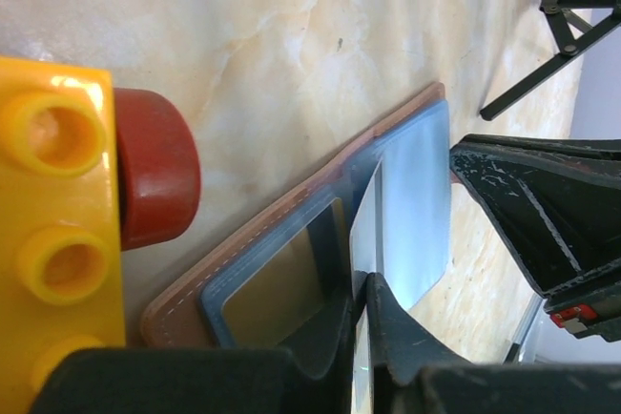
hmm, the red wheel at (157, 156)... left of my hand or right?
A. right
B. left
B.

How far to the left or right of where the gripper is pointing is the yellow studded block at (36, 290)?
A. 38 mm right
B. 38 mm left
B.

How far back from the lens is the red wheel at (157, 156)?
A. 36 mm
B. 62 mm
B.

